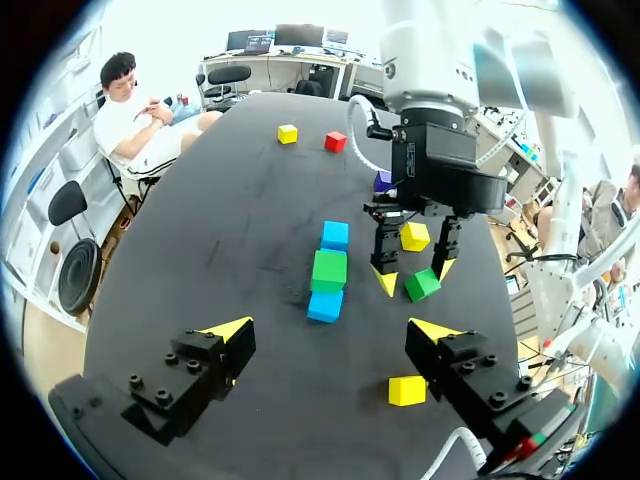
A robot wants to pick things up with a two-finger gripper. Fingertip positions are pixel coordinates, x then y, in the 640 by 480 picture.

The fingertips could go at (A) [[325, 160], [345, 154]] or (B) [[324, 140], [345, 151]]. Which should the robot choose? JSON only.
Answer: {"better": "B", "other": "misses"}

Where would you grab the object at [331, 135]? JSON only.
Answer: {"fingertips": [[322, 140], [345, 151]]}

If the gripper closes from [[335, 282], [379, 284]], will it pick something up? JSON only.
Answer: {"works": false, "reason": "finger_hits_object"}

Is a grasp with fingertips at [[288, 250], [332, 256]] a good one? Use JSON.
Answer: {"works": false, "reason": "slips"}

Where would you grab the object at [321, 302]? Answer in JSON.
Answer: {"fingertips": [[298, 288], [352, 292]]}

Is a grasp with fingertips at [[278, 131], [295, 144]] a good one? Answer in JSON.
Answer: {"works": true}

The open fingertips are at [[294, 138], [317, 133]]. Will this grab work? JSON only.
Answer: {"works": false, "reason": "finger_hits_object"}

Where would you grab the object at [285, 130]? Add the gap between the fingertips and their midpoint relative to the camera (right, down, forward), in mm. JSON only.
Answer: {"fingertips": [[275, 140], [297, 135]], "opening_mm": 53, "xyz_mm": [-89, -222, 392]}

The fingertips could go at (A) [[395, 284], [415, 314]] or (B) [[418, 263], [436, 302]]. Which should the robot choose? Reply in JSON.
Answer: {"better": "B", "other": "slips"}

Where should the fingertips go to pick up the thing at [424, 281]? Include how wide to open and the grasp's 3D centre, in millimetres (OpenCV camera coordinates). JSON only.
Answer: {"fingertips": [[417, 264], [432, 303]], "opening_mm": 60, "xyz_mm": [128, 52, 259]}

